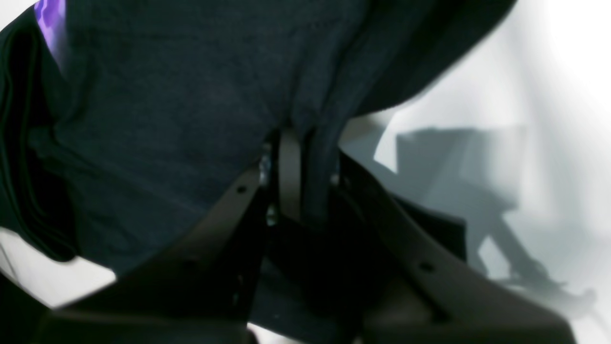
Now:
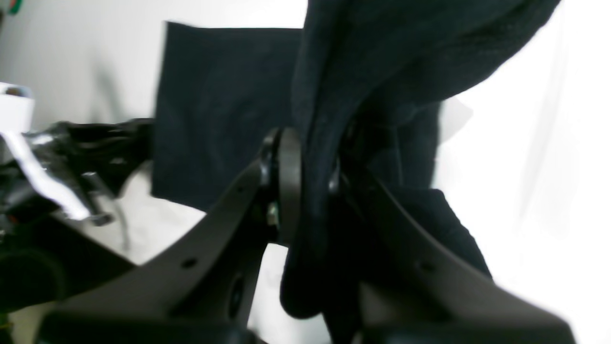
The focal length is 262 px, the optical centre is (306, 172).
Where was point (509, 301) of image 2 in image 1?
on the gripper
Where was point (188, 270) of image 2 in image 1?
on the gripper
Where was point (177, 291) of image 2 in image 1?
on the gripper
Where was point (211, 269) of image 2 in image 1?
on the gripper
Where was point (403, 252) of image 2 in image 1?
on the gripper
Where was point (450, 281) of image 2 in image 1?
on the gripper
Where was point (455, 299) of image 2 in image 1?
on the gripper
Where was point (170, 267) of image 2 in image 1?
on the gripper
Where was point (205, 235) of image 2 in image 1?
on the gripper
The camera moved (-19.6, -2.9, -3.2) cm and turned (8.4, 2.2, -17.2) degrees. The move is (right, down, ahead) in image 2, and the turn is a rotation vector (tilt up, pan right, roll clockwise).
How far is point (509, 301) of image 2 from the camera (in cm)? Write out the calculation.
Match in image 1: it moves with the camera, so can't triangulate
Estimated depth ≈ 4.8 cm
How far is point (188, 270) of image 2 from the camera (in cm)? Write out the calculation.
Match in image 1: it moves with the camera, so can't triangulate
Estimated depth ≈ 5.5 cm
